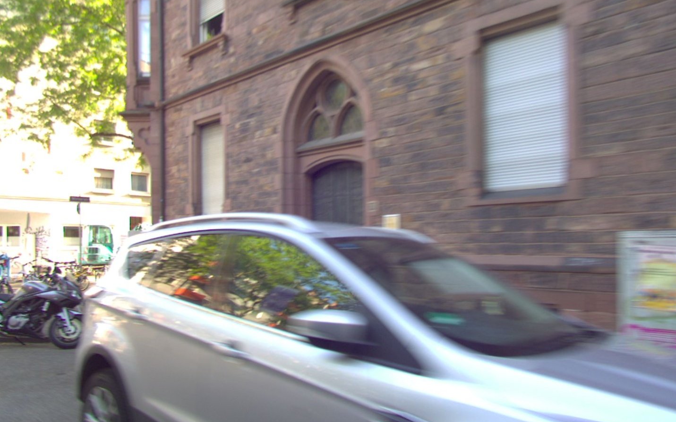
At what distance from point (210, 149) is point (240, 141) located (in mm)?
1270

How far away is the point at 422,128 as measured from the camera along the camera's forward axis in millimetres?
6687

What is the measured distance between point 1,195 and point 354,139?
23.2m

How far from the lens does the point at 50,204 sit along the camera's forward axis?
2479 centimetres

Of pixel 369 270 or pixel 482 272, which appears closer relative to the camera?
pixel 482 272

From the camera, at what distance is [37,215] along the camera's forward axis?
24760 millimetres

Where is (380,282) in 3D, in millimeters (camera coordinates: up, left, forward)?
(-513, -307, 3425)

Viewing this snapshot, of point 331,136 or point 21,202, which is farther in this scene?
point 21,202

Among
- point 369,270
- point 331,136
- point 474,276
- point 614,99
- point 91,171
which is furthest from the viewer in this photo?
point 91,171

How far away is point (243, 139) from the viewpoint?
916cm

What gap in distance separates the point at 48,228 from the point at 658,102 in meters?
27.3

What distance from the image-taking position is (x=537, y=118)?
583cm

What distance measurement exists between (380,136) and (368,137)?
0.22 m

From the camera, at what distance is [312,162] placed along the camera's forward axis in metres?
8.39

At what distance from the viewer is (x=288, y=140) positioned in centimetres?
847

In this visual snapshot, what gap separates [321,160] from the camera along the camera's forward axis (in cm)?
825

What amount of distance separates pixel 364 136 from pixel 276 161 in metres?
1.92

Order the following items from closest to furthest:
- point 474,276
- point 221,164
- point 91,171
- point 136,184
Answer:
point 474,276 < point 221,164 < point 91,171 < point 136,184

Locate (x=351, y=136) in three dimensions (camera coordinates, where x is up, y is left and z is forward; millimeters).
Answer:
(1181, -226, 7755)

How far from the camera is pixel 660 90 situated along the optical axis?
4856 millimetres

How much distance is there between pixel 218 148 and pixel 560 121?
264 inches

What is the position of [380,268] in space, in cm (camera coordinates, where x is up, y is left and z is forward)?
(-41, -31, 345)

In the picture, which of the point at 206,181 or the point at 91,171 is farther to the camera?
the point at 91,171
